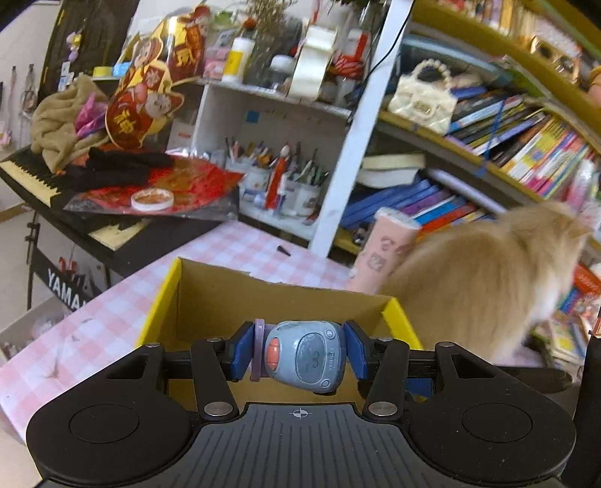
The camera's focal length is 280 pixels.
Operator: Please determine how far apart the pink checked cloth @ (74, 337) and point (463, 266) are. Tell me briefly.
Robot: Best guess: 51 cm.
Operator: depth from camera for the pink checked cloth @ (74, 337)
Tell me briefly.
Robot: It's 24 cm away.
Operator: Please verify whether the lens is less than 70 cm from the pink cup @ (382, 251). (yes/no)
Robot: yes
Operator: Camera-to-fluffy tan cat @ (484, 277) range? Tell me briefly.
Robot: 33 cm, roughly.
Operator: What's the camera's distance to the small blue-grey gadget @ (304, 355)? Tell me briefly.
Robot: It's 12 cm away.
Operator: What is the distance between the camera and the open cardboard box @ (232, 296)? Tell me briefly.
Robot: Roughly 28 cm.
